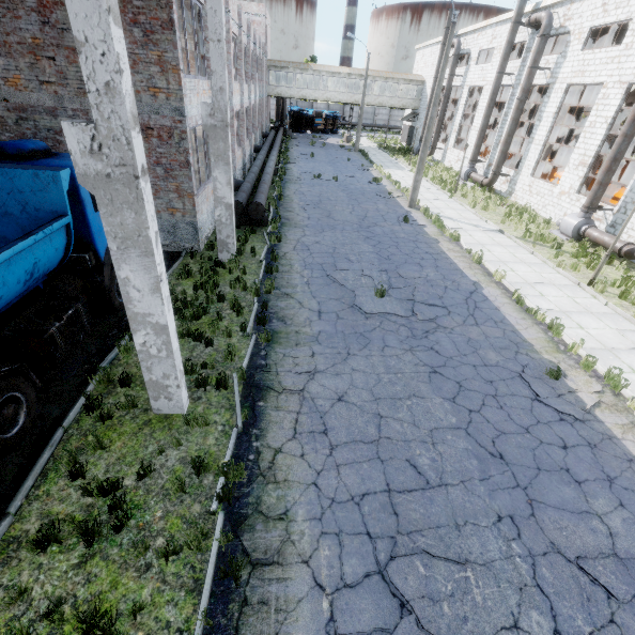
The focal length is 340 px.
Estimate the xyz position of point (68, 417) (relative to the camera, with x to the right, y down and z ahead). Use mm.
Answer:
(-4519, 1818, 6153)

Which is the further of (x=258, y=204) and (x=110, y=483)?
(x=258, y=204)

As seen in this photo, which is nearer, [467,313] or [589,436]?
[589,436]

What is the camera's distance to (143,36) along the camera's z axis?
9453 millimetres

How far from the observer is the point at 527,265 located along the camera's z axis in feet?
47.8

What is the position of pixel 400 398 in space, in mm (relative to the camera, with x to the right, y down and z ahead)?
(1806, 1762, 7457)

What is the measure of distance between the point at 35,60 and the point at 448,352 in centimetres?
1392

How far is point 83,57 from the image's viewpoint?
359 centimetres

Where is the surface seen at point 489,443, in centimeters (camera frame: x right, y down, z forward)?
(334, 244, 665)

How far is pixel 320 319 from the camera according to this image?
386 inches

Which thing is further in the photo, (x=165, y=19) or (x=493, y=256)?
(x=493, y=256)

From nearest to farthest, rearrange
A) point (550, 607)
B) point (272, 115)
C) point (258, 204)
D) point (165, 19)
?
point (550, 607) → point (165, 19) → point (258, 204) → point (272, 115)

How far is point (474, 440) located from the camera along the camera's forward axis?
6.66m

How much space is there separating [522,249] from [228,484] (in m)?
16.5

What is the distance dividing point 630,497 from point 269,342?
7598 millimetres

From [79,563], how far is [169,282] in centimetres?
705

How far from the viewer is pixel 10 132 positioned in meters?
10.5

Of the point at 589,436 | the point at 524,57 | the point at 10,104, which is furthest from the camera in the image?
the point at 524,57

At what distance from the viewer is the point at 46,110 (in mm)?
10230

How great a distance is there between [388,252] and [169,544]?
1255cm

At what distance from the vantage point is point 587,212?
17.2 metres

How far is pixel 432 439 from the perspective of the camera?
6.60m

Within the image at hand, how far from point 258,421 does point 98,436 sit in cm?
266
